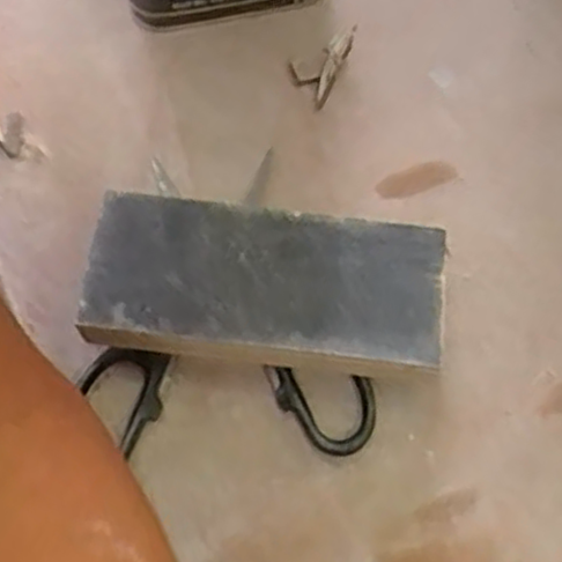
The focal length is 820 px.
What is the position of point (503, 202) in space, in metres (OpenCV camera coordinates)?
(0.087, -0.030, 0.318)

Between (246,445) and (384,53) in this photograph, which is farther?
(384,53)

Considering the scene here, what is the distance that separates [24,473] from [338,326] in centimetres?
11.9

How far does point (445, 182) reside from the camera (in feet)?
1.066

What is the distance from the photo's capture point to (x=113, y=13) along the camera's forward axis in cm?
34.3

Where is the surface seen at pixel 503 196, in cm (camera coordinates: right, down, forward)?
(8.7, -3.3, 31.8)

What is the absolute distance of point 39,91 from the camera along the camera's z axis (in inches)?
13.23

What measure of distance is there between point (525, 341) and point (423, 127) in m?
0.093

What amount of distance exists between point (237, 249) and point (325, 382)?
0.058m

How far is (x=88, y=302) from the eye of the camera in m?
0.284

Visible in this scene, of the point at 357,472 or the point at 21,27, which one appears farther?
the point at 21,27

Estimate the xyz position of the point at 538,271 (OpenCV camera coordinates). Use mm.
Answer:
(98, -4, 313)

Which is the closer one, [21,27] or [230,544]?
[230,544]

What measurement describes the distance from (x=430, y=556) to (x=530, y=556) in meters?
0.034

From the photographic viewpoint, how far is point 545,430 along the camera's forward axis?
0.301 m

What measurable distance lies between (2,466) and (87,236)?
0.138 m

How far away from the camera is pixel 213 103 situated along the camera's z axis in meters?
0.331

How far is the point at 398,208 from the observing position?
32.2cm

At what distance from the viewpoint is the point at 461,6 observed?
0.347 meters

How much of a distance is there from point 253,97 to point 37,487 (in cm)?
18.7

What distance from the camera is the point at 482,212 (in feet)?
1.046
